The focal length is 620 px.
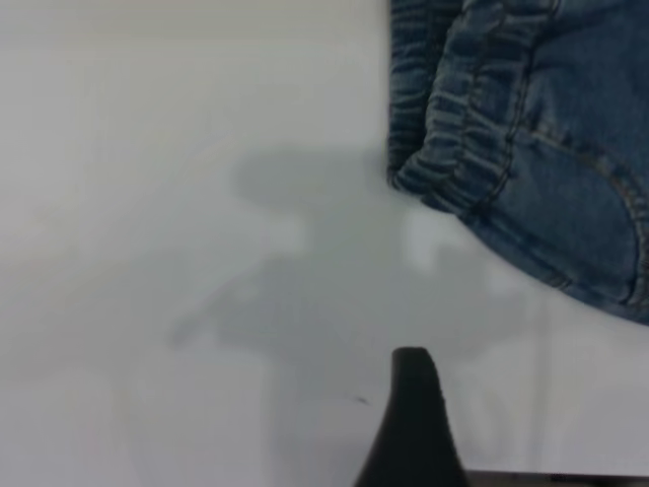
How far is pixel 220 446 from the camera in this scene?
12.17 inches

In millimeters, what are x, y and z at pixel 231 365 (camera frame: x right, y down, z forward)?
(-50, 57, 310)

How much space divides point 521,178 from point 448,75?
58 mm

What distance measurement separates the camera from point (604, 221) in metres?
0.296

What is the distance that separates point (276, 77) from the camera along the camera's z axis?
0.314 m

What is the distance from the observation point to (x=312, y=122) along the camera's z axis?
31.4cm

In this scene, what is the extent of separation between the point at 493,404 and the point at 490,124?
13.6 cm

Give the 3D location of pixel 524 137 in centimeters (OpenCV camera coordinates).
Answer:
(8.8, -5.2, 28.5)

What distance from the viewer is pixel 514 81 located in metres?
0.280

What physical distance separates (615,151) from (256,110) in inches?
6.80

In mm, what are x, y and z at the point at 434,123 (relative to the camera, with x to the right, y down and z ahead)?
(47, -58, 282)

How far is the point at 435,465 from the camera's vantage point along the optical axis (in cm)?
8.7

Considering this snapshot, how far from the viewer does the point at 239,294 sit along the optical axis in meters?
0.312

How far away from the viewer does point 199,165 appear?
1.029 ft

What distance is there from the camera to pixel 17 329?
0.311 m

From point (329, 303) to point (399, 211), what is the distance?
5.8cm

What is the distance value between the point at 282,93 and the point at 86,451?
0.665 feet

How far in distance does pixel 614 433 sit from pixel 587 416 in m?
0.015
